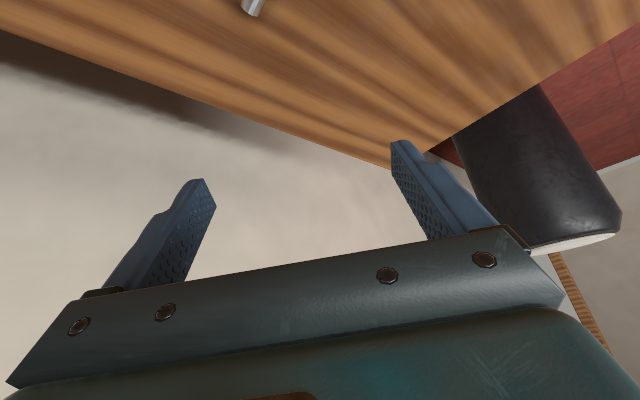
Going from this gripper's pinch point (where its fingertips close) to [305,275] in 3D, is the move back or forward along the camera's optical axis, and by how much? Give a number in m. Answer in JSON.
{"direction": "back", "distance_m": 0.088}

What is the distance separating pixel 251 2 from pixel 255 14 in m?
0.012

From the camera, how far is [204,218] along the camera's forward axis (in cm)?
14.2

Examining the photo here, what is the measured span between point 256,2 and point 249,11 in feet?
0.038

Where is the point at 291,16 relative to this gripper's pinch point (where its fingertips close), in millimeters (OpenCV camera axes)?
(-20, -191, 154)

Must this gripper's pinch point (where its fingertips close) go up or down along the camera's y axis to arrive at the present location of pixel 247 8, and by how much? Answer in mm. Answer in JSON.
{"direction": "up", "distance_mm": 177}

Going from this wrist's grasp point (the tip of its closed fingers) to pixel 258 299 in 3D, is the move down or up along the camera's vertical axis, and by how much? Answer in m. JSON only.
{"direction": "down", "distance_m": 0.035}

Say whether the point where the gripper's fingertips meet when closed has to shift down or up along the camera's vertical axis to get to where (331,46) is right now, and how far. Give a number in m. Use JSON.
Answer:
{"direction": "up", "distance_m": 0.180}

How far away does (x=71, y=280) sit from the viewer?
1.965ft

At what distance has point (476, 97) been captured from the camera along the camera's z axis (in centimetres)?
46.8

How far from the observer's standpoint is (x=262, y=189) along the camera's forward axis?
1.023 metres

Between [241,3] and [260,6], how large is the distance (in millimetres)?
19

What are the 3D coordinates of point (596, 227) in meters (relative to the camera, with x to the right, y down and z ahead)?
(1.175, 0.117, 1.164)

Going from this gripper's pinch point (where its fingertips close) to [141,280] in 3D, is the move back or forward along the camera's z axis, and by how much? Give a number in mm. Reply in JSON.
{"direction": "back", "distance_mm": 60}

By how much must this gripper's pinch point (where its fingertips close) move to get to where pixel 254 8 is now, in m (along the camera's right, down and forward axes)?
(-0.054, -0.177, 0.121)

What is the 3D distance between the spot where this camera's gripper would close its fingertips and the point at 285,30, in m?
0.250

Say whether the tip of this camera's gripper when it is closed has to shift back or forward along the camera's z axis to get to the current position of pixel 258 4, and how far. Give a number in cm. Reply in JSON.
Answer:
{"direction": "forward", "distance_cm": 11.9}

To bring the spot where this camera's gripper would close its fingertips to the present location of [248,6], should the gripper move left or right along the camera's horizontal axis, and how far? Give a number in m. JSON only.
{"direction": "left", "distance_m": 0.059}

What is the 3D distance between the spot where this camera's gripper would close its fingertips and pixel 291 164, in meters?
1.038

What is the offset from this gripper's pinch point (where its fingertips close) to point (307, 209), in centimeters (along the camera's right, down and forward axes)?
(-4.0, 5.2, 97.1)
